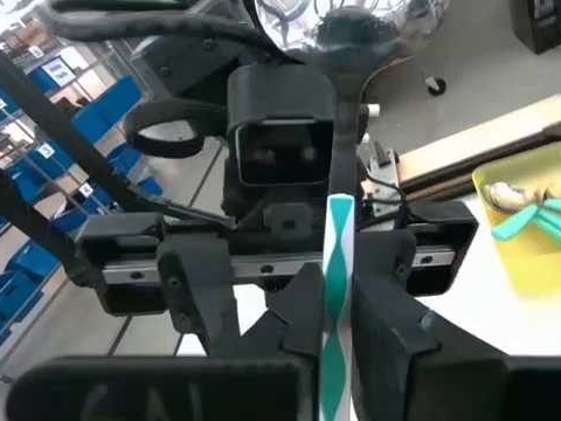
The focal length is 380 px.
Query: Find the distance between the spot at pixel (559, 158) and the camera.
a) 95.8 inches
b) 32.6 inches
c) 55.9 inches
d) 19.0 inches
Result: d) 19.0 inches
Query: State how much farther from the camera the spot at pixel (25, 277) is than the spot at pixel (413, 340).
a) 125.1 inches
b) 73.3 inches
Result: a) 125.1 inches
Query: How much extra distance from the camera does the spot at pixel (421, 185) have compared with the spot at pixel (288, 115)?
a) 19.6 inches
b) 11.5 inches
Result: a) 19.6 inches
Query: the camera and the spot at pixel (413, 142) more than 200 inches apart?
a) Yes
b) No
Result: b) No
Query: Is the spot at pixel (215, 269) less than 10 inches out from the lens?
a) Yes
b) No
Result: a) Yes
